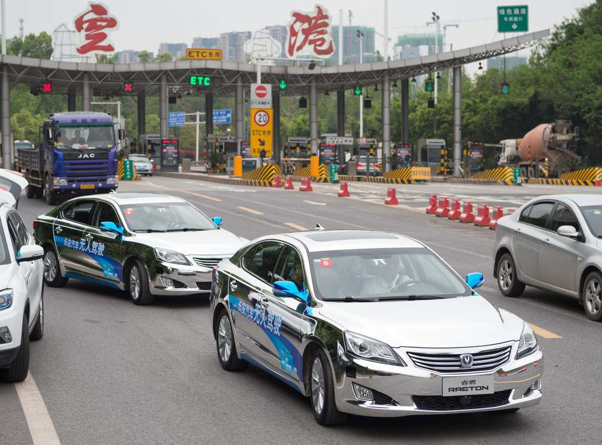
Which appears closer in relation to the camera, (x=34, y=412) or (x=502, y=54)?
(x=34, y=412)

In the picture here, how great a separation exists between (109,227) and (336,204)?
21601 millimetres

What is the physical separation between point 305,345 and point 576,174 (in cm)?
5424

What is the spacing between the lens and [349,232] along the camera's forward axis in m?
8.90

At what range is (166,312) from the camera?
12891 mm

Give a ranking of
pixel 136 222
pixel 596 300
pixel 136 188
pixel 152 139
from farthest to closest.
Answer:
pixel 152 139, pixel 136 188, pixel 136 222, pixel 596 300

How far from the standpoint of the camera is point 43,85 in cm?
6450

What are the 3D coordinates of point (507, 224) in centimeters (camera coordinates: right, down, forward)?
(302, 3, 1408)

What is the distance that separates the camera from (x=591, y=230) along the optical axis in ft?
40.3

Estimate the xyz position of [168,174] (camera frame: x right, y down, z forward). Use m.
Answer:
(-9.67, -3.55, 70.44)

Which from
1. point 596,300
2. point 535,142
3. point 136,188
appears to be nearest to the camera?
point 596,300

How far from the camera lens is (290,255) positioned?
834 centimetres

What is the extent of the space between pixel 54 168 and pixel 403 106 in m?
47.9

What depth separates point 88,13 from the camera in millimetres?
71625

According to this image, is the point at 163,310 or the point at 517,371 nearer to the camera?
the point at 517,371

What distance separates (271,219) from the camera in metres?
28.1

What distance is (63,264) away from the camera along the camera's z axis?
15039mm

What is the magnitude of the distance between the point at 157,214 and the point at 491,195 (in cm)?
2880

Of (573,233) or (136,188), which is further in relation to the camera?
(136,188)

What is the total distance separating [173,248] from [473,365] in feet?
23.4

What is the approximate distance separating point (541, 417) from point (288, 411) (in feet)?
6.49

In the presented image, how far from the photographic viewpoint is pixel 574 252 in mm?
12297

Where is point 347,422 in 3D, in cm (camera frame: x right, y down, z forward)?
(35, 150, 721)
